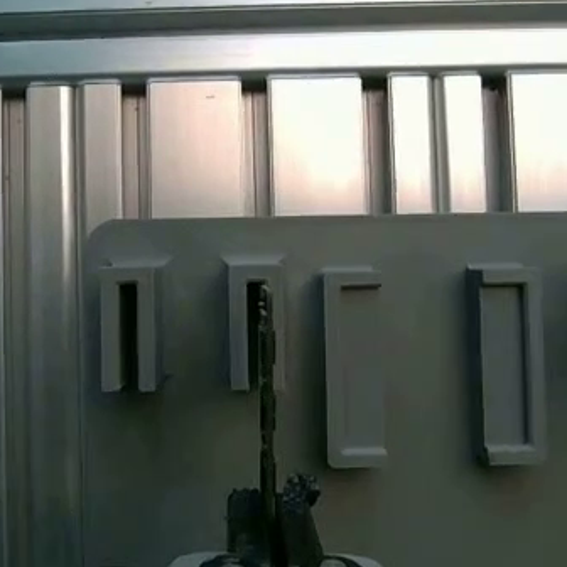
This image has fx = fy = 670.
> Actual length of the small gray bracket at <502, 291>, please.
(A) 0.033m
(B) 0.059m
(B)
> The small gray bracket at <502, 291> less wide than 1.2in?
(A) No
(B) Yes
(B)
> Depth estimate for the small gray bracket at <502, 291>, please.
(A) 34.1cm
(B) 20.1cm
(B)
